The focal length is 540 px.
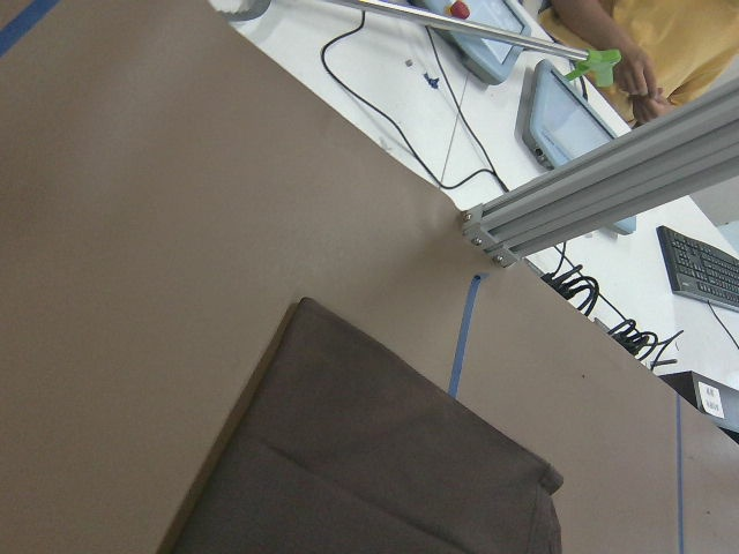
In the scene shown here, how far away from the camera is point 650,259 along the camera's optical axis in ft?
3.454

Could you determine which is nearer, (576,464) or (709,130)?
(709,130)

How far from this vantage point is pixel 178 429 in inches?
12.36

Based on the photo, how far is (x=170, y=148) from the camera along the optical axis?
0.362m

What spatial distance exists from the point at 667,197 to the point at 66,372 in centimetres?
43.7

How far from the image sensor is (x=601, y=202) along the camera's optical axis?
17.63 inches

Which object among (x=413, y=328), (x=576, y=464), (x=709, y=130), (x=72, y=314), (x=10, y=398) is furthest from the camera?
(x=576, y=464)

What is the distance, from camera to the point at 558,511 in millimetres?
505

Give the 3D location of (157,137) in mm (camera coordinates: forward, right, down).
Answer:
(358, -142, -95)

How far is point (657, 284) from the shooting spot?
104.1cm

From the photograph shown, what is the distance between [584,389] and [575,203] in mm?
238

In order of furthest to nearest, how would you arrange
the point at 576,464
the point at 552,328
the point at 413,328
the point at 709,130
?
the point at 552,328 → the point at 576,464 → the point at 413,328 → the point at 709,130

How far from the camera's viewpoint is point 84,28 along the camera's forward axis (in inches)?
13.70

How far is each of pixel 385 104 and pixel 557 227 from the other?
0.306 metres

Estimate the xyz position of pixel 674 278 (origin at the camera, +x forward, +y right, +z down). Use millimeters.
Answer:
(1078, 612, -3)

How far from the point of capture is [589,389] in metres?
0.597

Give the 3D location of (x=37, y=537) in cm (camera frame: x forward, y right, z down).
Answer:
(25.9, -16.1, 12.5)

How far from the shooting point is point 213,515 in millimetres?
311

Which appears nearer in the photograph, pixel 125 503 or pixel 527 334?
pixel 125 503

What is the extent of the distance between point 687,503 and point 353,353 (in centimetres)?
52.7

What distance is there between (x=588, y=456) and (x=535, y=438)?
8.9cm

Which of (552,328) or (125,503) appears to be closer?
(125,503)

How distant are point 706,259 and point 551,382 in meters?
0.881
